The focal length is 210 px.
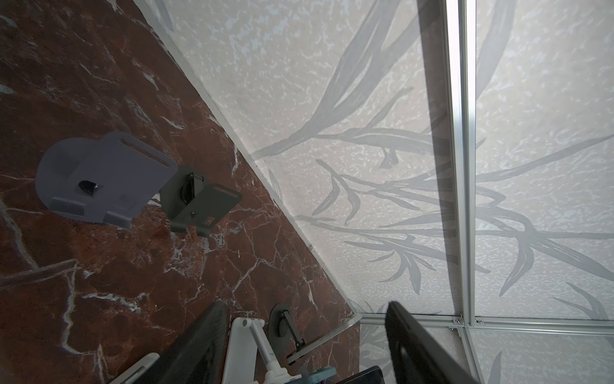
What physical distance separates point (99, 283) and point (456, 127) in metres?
0.489

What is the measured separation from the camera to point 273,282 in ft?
1.473

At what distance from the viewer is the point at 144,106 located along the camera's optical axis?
11.26 inches

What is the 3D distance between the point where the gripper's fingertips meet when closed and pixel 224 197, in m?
0.221

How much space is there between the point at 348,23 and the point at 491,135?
29.9cm

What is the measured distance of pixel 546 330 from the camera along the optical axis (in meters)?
0.665

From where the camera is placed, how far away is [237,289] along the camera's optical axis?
36.4 cm

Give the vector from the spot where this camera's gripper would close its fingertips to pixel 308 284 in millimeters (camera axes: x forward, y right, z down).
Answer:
(481, 7, 183)

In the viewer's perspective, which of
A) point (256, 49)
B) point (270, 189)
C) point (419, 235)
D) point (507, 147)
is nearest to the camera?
point (256, 49)

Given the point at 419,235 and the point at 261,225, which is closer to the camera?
the point at 261,225

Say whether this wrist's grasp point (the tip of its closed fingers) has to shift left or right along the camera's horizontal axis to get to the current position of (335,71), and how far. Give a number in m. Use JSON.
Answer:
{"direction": "right", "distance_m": 0.049}

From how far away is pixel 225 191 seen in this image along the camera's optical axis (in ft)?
0.936

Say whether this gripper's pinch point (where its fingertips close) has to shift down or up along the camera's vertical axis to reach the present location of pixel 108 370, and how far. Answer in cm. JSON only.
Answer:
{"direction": "down", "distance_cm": 11.3}

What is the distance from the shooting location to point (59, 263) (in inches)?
7.64

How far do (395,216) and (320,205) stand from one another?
0.188 metres

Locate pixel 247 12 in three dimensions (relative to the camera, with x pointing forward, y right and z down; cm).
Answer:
(32.1, -8.7, -24.9)

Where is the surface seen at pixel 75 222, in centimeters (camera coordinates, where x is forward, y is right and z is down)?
(20.9, -22.4, 2.9)

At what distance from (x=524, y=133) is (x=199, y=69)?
1.867 ft

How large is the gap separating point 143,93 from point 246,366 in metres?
0.406

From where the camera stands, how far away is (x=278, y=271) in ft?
1.549

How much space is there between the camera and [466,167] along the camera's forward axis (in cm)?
37.5

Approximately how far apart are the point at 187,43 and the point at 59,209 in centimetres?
31.1

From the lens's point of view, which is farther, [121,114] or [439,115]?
[439,115]

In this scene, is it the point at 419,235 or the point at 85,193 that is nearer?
the point at 85,193

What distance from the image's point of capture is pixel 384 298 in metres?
0.820

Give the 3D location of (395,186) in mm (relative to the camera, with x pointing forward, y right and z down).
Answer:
(478, 200, -9)

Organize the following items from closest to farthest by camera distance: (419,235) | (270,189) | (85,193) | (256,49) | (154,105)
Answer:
(85,193) < (154,105) < (256,49) < (270,189) < (419,235)
